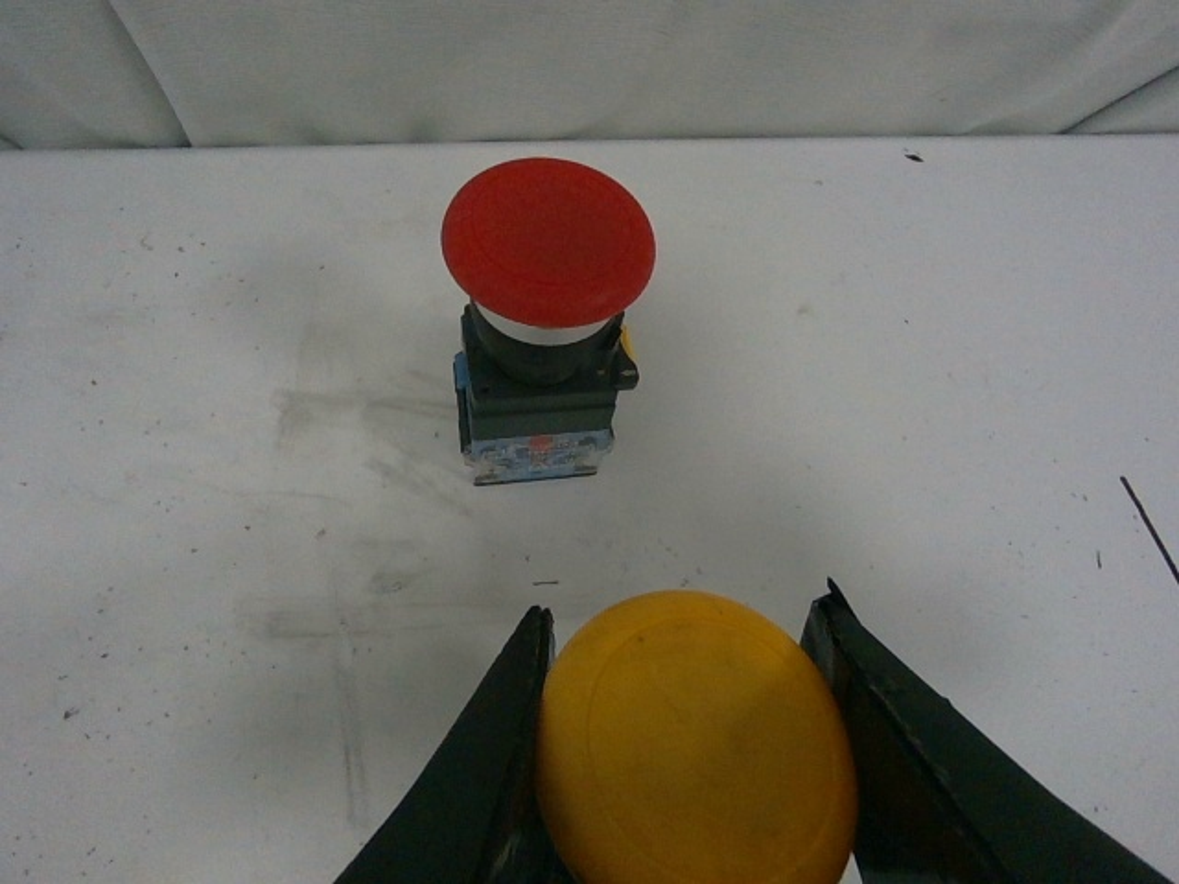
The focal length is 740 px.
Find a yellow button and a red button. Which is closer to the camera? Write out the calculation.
Yellow button: pixel (693, 756), depth ~ 7.8 cm
Red button: pixel (546, 240), depth ~ 13.0 cm
Depths: 7.8 < 13.0
Closer: yellow button
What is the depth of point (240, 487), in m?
0.178
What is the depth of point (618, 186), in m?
0.137
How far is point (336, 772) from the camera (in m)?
0.152
